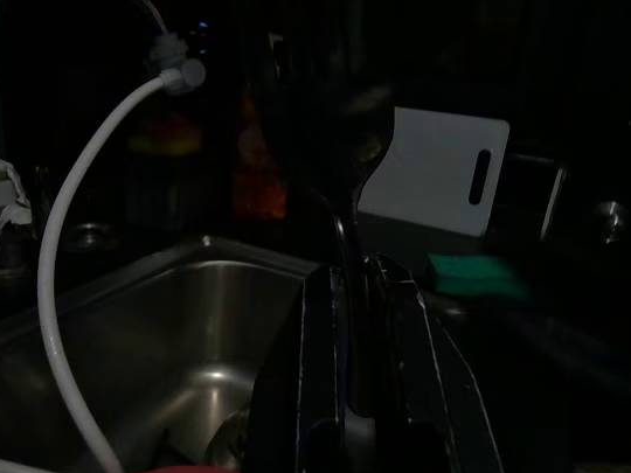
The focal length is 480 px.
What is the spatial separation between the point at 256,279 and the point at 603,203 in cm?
53.2

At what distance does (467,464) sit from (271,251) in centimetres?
60.3

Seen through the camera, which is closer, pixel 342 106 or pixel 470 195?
pixel 342 106

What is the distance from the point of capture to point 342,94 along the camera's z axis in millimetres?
118

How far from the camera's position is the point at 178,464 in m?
0.559

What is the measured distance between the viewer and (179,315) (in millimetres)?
608

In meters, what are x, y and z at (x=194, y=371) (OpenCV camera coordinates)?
(-0.163, 0.182, 0.645)

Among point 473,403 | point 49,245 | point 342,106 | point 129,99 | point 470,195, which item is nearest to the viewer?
point 473,403

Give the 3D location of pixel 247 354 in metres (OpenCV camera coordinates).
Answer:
(-0.095, 0.163, 0.664)

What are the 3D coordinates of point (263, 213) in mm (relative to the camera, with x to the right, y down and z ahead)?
(-79, -36, 719)

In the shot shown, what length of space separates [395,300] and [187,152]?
23.40 inches

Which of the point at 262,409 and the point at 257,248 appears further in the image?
the point at 257,248

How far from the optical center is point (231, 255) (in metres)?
0.667

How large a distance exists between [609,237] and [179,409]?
66.7cm

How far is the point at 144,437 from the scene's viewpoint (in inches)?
22.48

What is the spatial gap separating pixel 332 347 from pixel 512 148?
0.763m

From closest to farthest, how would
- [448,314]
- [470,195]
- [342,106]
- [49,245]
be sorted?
1. [342,106]
2. [49,245]
3. [448,314]
4. [470,195]

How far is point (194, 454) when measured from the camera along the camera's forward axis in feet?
1.871

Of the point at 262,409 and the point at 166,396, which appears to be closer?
the point at 262,409

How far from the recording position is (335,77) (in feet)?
0.385

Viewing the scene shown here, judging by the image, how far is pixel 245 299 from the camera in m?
0.652

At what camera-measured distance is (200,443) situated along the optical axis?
0.583 meters

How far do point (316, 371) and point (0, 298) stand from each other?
1.534ft
